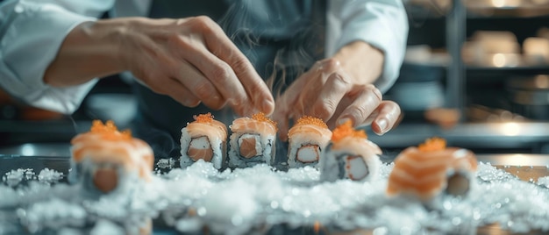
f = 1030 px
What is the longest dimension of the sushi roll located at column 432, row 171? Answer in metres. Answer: 0.045
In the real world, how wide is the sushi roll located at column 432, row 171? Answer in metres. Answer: 0.029
